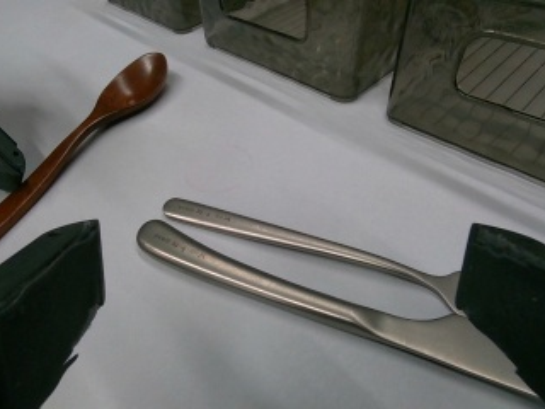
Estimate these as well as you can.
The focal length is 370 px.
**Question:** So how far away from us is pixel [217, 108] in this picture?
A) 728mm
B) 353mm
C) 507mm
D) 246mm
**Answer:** D

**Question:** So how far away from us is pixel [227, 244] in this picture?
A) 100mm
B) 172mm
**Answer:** B

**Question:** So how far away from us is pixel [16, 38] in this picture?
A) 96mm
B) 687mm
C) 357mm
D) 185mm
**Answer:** C

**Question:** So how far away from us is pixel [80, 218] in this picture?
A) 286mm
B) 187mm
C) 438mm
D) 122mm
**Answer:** B

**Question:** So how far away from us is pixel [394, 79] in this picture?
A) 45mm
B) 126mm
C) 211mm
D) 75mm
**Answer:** C

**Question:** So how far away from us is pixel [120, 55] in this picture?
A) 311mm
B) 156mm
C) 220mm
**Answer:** A

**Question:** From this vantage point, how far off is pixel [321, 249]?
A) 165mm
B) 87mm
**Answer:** A

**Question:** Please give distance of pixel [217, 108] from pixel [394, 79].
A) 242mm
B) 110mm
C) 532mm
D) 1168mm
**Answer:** B

